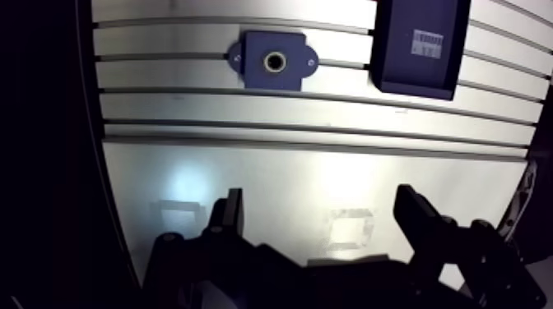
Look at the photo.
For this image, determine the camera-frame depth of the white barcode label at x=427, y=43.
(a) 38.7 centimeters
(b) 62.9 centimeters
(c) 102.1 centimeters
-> a
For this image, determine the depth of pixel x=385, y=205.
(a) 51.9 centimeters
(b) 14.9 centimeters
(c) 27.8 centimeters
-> a
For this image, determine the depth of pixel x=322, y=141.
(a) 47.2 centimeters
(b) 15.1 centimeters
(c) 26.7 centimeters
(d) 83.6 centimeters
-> a
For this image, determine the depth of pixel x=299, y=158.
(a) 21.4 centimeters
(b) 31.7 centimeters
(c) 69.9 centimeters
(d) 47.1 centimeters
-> d
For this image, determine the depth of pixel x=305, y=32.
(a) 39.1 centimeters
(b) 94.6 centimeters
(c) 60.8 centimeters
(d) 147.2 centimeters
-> a
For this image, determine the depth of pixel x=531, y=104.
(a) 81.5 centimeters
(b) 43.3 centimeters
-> b
